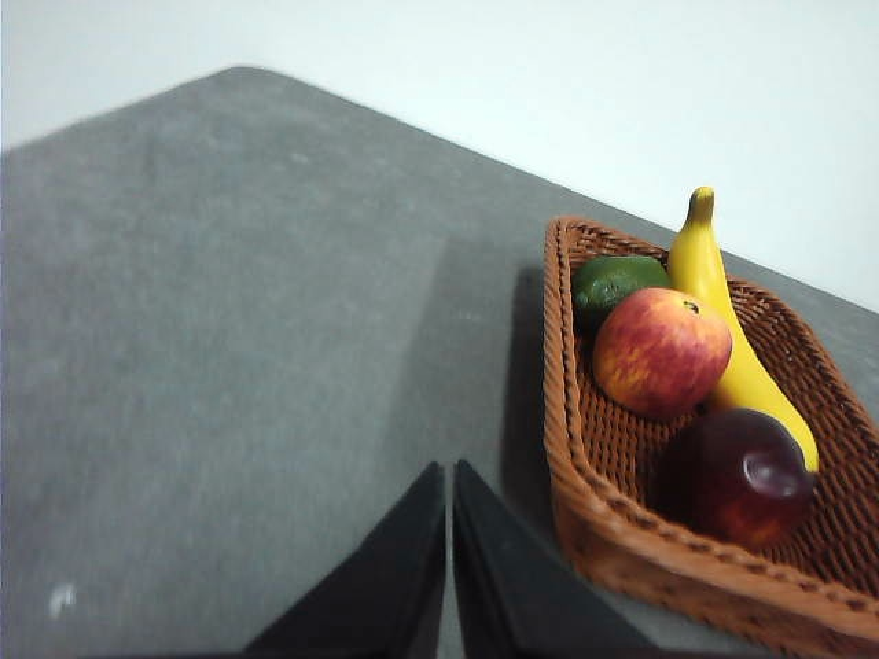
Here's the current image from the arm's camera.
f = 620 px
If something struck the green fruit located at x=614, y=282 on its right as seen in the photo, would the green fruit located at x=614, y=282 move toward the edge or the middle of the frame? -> the middle
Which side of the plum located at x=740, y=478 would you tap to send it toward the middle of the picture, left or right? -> right
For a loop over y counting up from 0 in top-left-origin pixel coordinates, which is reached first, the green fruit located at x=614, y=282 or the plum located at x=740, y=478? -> the green fruit
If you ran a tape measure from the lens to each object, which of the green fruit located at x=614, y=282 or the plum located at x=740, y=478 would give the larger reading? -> the green fruit
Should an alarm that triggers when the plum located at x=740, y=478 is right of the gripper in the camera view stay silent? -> no
